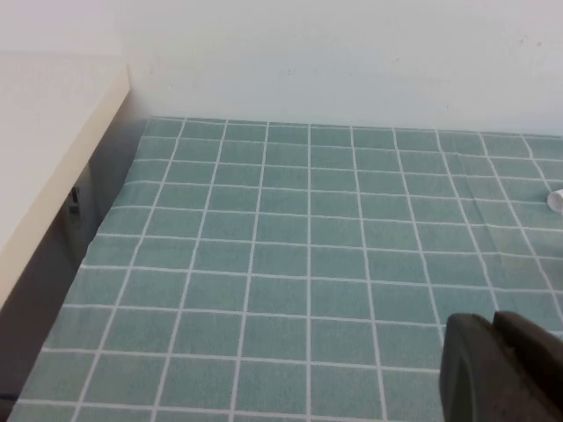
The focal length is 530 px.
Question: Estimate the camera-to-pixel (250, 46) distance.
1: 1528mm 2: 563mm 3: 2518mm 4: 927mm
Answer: 2

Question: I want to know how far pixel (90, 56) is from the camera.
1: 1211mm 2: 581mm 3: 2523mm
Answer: 2

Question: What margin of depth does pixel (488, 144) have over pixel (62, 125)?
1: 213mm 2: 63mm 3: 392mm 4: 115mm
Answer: 4

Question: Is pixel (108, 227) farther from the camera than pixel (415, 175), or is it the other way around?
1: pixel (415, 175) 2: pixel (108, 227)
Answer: 1

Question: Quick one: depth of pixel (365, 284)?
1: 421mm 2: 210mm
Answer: 1

